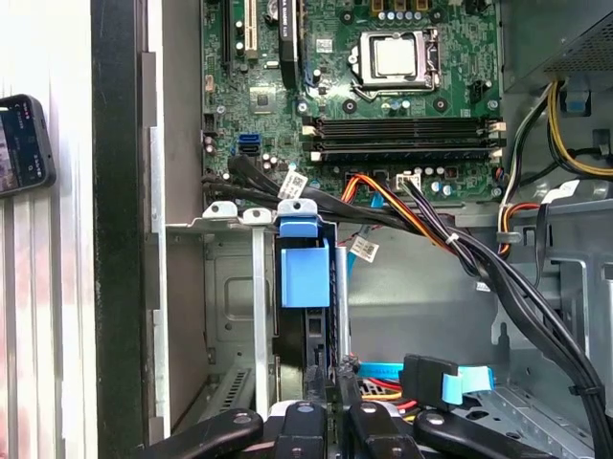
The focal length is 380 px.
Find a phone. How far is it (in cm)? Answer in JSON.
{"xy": [20, 144], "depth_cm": 30.9}
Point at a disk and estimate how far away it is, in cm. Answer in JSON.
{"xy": [306, 277], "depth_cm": 16.6}
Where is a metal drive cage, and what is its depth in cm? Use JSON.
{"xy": [225, 286], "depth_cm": 31.9}
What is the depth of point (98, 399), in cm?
14.8
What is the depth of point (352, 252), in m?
0.268
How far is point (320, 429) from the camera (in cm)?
10.0
